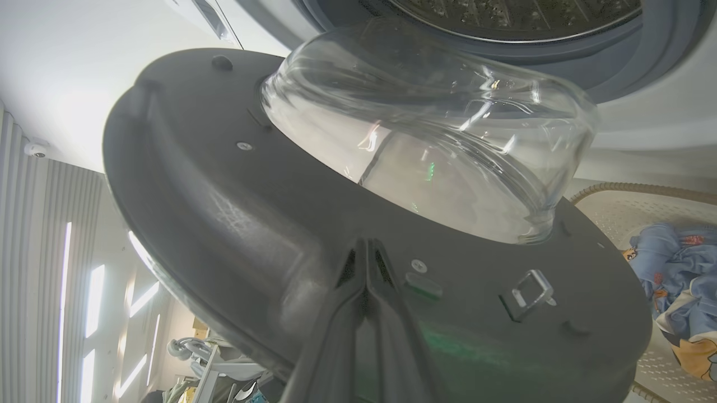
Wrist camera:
**Question:** I'd like the distance from the camera to the point at column 46, row 261. Measure in m. No need to be exact. Number only.
**Answer:** 1.7

**Question:** Of the point at column 113, row 255 and the point at column 309, row 32, which has the smaller depth?
**Answer:** point at column 309, row 32

**Question:** Is the point at column 582, row 80 nearer to the point the photo was taken from than the point at column 98, row 315? Answer yes or no.
**Answer:** yes

